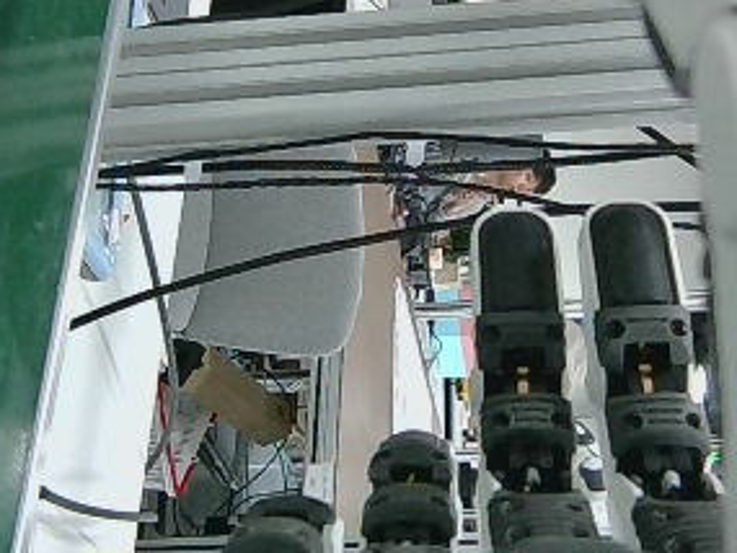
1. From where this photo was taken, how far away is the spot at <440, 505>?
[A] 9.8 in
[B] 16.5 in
A
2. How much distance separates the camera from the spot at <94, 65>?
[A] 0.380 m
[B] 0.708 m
A
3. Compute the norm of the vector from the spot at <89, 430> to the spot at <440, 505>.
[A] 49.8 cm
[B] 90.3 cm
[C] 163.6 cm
B
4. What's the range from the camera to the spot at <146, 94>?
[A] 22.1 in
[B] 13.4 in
A
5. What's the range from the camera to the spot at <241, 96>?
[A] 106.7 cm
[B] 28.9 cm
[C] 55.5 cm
C
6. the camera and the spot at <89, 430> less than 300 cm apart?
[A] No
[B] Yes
B
